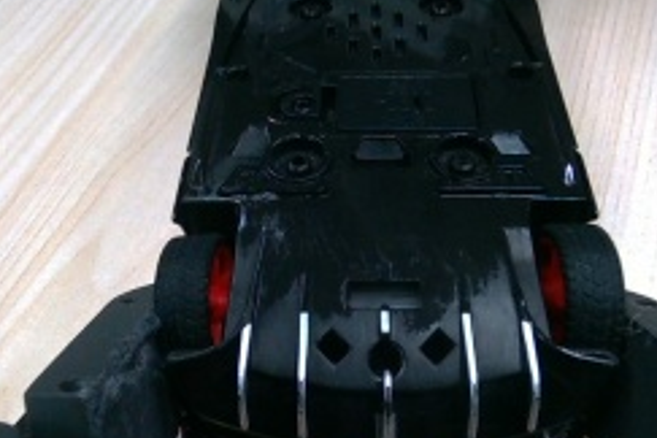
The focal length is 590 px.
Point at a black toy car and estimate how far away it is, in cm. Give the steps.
Pixel: (393, 293)
Endpoints: (166, 248), (612, 248)
Apparent size = 612 - 166 = 446 px
True size ~ 6.1 cm
Distance = focal length * true size / apparent size = 590 * 6.1 / 446 = 8.1 cm
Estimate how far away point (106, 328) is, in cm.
7.6
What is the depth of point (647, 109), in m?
0.140
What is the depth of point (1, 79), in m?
0.183
